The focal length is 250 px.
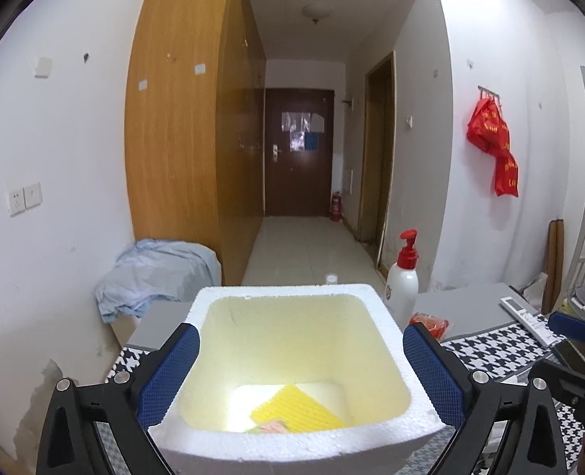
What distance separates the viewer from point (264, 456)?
0.277 ft

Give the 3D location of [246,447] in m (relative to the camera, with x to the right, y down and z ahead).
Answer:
(-0.025, 0.105, 0.089)

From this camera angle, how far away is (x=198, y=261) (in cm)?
119.5

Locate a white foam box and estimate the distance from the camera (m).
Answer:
(298,450), 0.088 m

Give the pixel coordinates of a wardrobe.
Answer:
[186,134]

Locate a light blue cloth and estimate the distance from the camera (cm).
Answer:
(158, 278), 101.7 cm

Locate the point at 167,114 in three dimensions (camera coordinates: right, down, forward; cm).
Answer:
(-67.9, -67.8, 109.4)

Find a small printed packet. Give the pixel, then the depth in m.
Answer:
[273, 428], 0.207 m

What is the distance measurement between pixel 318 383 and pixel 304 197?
143.64 inches

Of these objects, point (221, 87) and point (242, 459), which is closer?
point (242, 459)

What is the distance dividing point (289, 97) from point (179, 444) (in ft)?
12.85

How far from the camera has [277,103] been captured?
332.9 cm

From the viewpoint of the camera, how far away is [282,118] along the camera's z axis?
3410 mm

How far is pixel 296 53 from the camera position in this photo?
2851mm

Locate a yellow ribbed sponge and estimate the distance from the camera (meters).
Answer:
(298,410), 0.229 meters

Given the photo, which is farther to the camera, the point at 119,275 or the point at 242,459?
the point at 119,275

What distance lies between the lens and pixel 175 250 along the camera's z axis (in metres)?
1.24

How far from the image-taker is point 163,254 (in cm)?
121.0

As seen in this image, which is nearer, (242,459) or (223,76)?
(242,459)

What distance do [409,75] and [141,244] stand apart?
7.135ft

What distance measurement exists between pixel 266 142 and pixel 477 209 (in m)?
3.05

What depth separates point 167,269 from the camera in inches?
42.77
